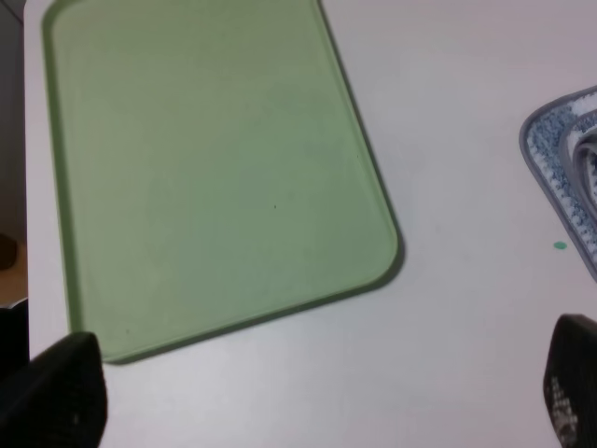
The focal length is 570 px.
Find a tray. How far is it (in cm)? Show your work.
Position in the image: (215, 168)
Edge pixels: (55, 185), (369, 152)
Apparent size = sqrt((369 - 55)^2 + (185 - 152)^2) = 316 px
Physical size: about 27.8 cm
Distance from the camera = focal length * physical size / apparent size = 570 * 27.8 / 316 = 50.1 cm
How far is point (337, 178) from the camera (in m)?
0.463
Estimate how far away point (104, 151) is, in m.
0.517
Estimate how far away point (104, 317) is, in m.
0.459
